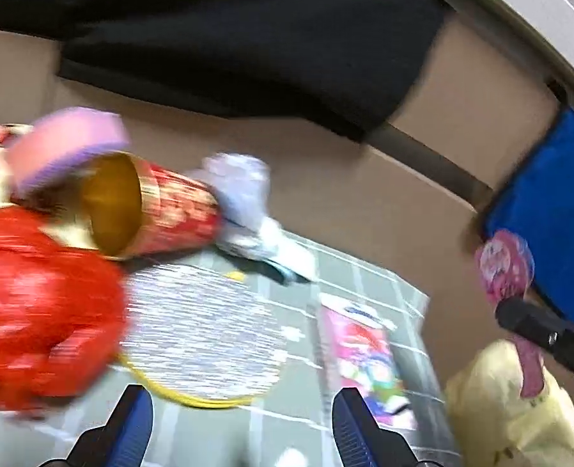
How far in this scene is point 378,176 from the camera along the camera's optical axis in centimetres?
37.0

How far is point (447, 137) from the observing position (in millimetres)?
349

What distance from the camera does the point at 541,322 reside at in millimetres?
176

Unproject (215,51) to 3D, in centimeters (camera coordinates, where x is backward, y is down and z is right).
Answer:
(-28.2, -14.4, -5.1)

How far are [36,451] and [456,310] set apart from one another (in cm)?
46.6

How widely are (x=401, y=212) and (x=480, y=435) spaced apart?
0.23 meters

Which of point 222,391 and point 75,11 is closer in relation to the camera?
point 222,391

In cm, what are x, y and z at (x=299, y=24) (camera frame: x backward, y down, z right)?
(-27.7, -16.4, 1.4)

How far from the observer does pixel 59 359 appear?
132 millimetres

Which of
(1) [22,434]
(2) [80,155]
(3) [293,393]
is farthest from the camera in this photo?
(3) [293,393]

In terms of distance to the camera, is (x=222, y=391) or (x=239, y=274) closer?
(x=222, y=391)

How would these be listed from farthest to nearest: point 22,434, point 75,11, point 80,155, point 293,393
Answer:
1. point 75,11
2. point 293,393
3. point 80,155
4. point 22,434

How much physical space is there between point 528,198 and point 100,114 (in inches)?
16.00

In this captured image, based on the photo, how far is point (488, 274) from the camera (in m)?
0.22

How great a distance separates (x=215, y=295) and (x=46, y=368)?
147 mm

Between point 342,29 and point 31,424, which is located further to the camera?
point 342,29

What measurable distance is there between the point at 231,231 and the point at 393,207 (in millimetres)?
179

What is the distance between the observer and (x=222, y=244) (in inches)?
11.79

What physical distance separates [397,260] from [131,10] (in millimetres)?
357

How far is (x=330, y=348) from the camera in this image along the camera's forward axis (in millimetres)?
255

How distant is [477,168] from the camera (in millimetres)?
365

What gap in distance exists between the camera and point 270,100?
0.32 metres

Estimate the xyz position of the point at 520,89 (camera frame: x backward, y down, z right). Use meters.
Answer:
(-0.319, -0.148, 0.230)
